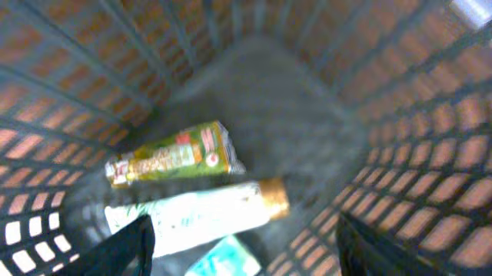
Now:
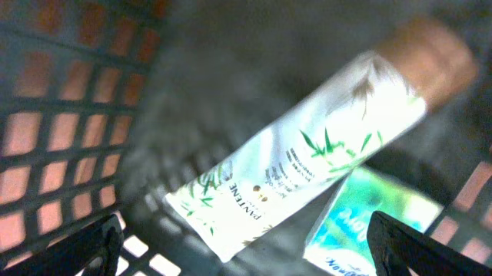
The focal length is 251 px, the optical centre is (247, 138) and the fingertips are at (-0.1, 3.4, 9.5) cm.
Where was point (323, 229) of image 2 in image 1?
[200, 264]
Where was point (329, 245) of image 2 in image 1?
[200, 275]
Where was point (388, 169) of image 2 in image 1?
[246, 241]
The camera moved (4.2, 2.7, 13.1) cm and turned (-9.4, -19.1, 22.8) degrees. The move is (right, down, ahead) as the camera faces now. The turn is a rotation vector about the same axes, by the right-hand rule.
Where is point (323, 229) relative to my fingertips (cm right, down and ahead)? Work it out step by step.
In image 1: (200, 264)
Lens distortion: small
Without the rotation = (200, 264) rotated by (9.4, 19.1, -22.8) degrees = (325, 211)
Disparity in y = 211 - 229 = -18 px
Pixels from centre = 211 - 138 = 73 px
Depth = (focal length × move down - pixels from centre × move ahead) / disparity = (251 × 2.7 - 73 × 13.1) / (-18) = (677.7 - 956.3) / (-18) = -278.6 / (-18) = 15.5 cm
Right of the camera = (x - centre x) × depth / focal length = (323 - 247) × 15.5 / 251 = 4.7 cm
Down from the camera = (y - centre y) × depth / focal length = (229 - 138) × 15.5 / 251 = 5.6 cm
Offset = (right, down, depth) - fingertips = (4.7, 5.6, 15.5) - (-0.1, 3.4, 9.5) = (4.8, 2.2, 6.0) cm
Between the fingers? no
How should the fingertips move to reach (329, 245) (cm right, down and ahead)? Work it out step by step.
In image 1: (200, 275)
Lens distortion: small
Without the rotation = (200, 275) rotated by (9.4, 19.1, -22.8) degrees = (329, 220)
Disparity in y = 220 - 245 = -25 px
Pixels from centre = 220 - 138 = 82 px
Depth = (focal length × move down - pixels from centre × move ahead) / disparity = (251 × 2.7 - 82 × 13.1) / (-25) = (677.7 - 1074.2) / (-25) = -396.5 / (-25) = 15.9 cm
Right of the camera = (x - centre x) × depth / focal length = (329 - 247) × 15.9 / 251 = 5.2 cm
Down from the camera = (y - centre y) × depth / focal length = (245 - 138) × 15.9 / 251 = 6.8 cm
Offset = (right, down, depth) - fingertips = (5.2, 6.8, 15.9) - (-0.1, 3.4, 9.5) = (5.3, 3.4, 6.4) cm
Between the fingers? no
